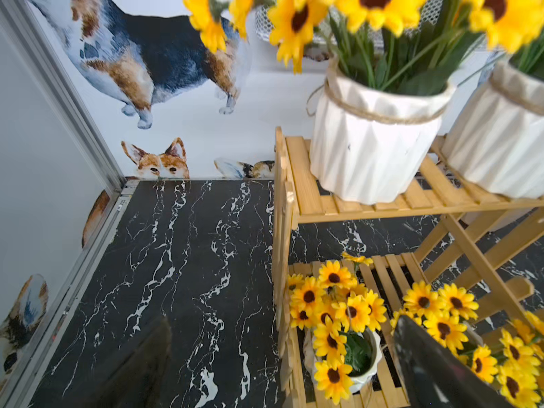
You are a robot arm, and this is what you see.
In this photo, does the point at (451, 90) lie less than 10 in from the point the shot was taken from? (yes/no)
Yes

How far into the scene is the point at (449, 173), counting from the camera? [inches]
Depth: 9.1 in.

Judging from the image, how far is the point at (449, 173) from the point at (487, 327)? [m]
~0.330 m

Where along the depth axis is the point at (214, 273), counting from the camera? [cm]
Estimated at 44.3 cm.

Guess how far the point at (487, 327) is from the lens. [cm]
Around 37.8 cm.

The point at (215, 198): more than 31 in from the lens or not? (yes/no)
No

